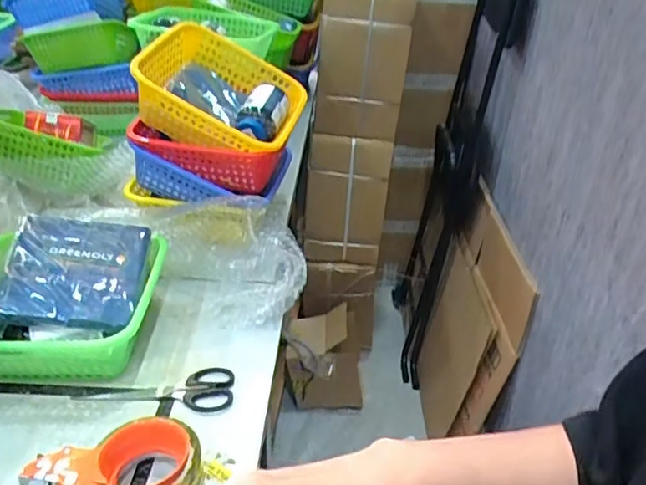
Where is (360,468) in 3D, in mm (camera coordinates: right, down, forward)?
(22, 129, 334)

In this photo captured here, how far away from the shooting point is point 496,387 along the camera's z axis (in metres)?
1.227

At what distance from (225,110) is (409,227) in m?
1.155

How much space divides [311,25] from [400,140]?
0.493 meters

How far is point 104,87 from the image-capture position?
118.9cm

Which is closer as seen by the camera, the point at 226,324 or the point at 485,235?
the point at 226,324

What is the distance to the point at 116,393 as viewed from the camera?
0.669m

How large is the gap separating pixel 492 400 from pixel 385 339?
659 mm

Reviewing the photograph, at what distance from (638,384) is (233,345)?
48.7 centimetres

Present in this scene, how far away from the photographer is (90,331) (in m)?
0.665

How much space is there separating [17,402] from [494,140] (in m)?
1.129

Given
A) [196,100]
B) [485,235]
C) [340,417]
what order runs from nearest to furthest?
[196,100] < [485,235] < [340,417]

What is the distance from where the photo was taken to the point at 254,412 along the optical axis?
0.645 m

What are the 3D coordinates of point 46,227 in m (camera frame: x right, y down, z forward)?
(-0.339, -0.019, 0.740)

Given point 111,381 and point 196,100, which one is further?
point 196,100

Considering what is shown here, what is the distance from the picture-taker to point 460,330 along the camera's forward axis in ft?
5.010

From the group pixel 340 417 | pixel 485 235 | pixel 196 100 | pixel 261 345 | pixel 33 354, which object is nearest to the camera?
pixel 33 354

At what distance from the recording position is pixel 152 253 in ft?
2.510

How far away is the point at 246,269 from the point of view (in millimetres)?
783

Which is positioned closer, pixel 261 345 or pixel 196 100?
pixel 261 345

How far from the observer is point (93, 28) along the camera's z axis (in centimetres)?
113.7

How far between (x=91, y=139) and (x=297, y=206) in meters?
0.509

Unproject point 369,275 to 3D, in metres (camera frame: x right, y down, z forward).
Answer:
(0.128, 0.090, 1.597)
